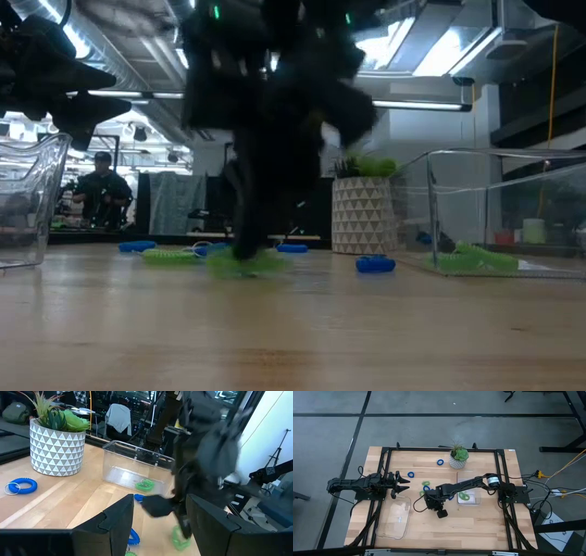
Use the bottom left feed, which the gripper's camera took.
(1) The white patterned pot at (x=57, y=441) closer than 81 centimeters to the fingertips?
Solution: Yes.
